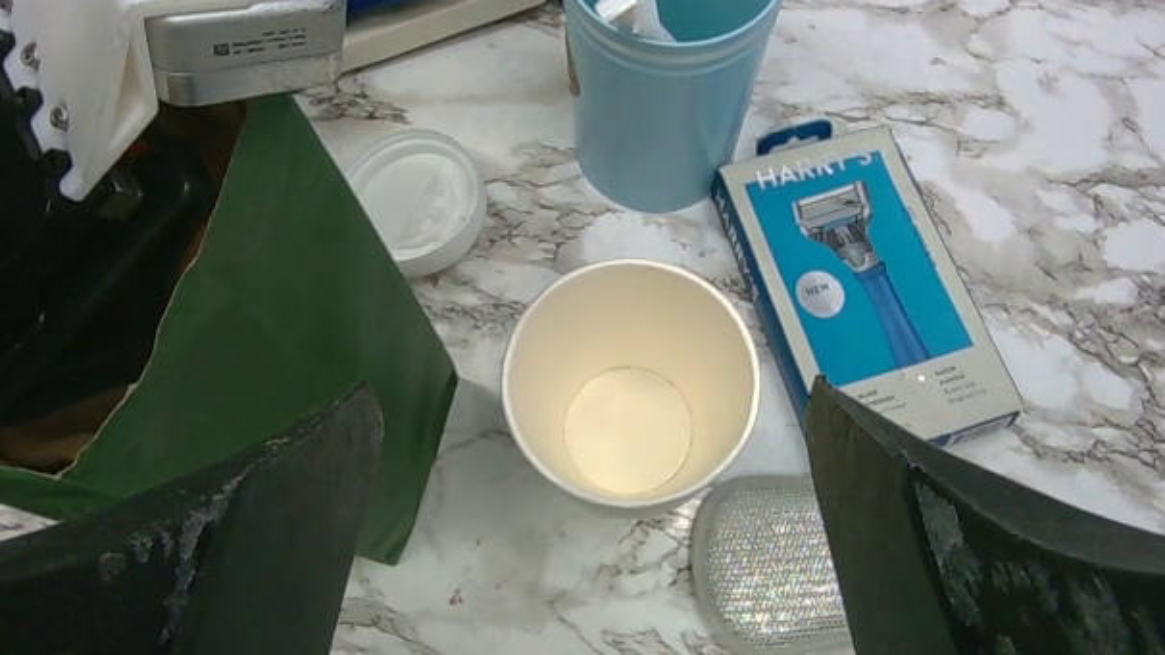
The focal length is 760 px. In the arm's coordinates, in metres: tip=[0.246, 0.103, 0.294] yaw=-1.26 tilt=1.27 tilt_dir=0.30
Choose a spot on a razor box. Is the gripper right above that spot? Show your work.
Razor box: at (866, 273)
Spot straight below the gripper: (597, 493)
Error right in the image ≈ 0.155 m
Error up in the image ≈ 0.146 m
Image right, in the arm's axes = (cos(yaw), sin(yaw)) = (cos(-1.26), sin(-1.26)) = (0.306, -0.952)
Image up, in the arm's axes = (-sin(yaw), cos(yaw)) = (0.952, 0.306)
Move = error right × image right + error up × image up = 0.155 × (0.306, -0.952) + 0.146 × (0.952, 0.306) = (0.186, -0.103) m
Goal = tip + move = (0.246, 0.103) + (0.186, -0.103) = (0.432, 0.000) m
Length of the move = √(0.186² + (-0.103)²) = 0.213 m
Lined up (within 0.02 m)? 0.213 ≥ 0.02, so no
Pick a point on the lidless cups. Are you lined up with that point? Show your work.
Lidless cups: at (631, 381)
Spot straight below the gripper: (597, 493)
Error right in the image ≈ 0.015 m
Error up in the image ≈ 0.068 m
Image right, in the arm's axes = (cos(yaw), sin(yaw)) = (cos(-1.26), sin(-1.26)) = (0.306, -0.952)
Image up, in the arm's axes = (-sin(yaw), cos(yaw)) = (0.952, 0.306)
Move = error right × image right + error up × image up = 0.015 × (0.306, -0.952) + 0.068 × (0.952, 0.306) = (0.069, 0.007) m
Goal = tip + move = (0.246, 0.103) + (0.069, 0.007) = (0.315, 0.110) m
Length of the move = √(0.069² + 0.007²) = 0.069 m
Lined up (within 0.02 m)? 0.069 ≥ 0.02, so no
